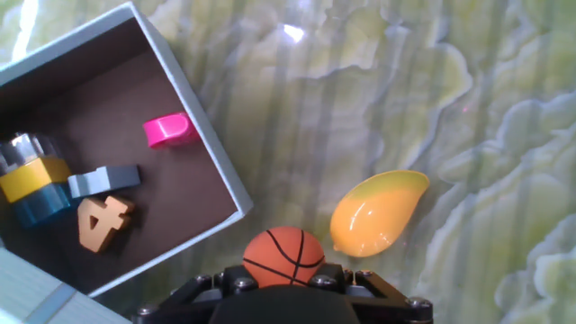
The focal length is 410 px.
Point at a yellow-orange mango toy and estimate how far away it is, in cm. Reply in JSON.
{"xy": [376, 213], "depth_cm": 28.1}
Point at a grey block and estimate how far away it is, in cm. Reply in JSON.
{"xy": [104, 180], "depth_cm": 27.9}
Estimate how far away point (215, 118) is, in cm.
31.5
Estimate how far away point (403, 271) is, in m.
0.313
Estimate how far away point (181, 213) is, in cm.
31.0
